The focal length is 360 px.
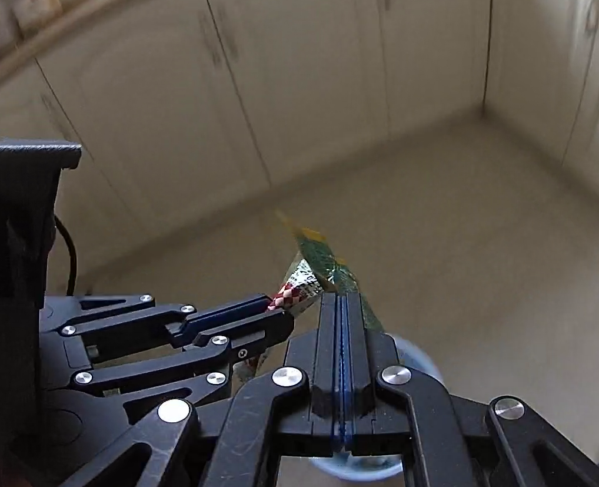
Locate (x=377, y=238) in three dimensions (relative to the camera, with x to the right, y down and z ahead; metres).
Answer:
(0.225, -0.013, 1.039)

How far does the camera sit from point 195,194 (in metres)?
1.07

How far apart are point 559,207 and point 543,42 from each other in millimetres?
529

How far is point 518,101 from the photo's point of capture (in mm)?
1041

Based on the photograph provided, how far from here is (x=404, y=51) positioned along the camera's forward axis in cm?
97.2

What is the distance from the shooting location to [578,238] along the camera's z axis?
85.7 cm

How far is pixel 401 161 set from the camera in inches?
47.51

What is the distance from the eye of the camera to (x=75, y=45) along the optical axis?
2.041 feet

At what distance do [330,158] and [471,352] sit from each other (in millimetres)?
751

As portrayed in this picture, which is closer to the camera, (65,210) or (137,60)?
(137,60)

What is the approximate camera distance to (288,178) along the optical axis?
1.18 metres

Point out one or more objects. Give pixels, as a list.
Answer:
- packet (325, 255)
- bin (419, 358)

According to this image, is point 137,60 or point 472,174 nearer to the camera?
point 137,60

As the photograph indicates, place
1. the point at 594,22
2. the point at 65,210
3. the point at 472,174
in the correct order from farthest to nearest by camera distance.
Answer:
the point at 472,174
the point at 65,210
the point at 594,22

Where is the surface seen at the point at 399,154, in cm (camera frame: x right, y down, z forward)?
(35.5, -31.4, 123.0)

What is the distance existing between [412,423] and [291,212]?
3.613 ft

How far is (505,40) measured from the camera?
0.94 m

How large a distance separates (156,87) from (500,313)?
102.2 centimetres
